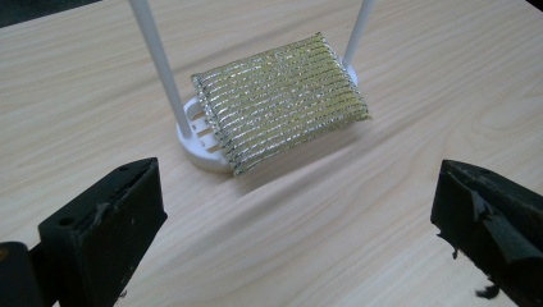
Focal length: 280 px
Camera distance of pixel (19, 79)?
It's 26.6 cm away.
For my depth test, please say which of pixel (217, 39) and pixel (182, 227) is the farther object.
Pixel (217, 39), I'd say.
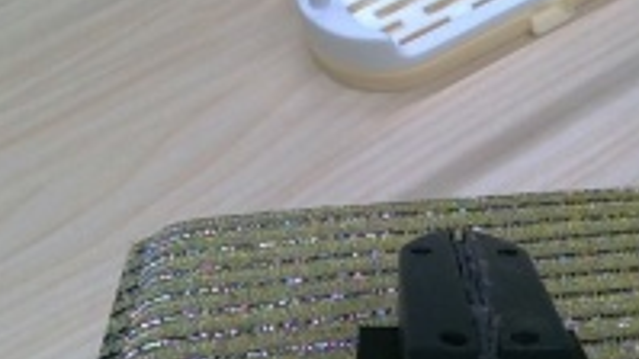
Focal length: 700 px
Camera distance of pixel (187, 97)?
It's 28.6 cm away.
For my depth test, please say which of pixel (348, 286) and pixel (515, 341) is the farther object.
Pixel (348, 286), I'd say.
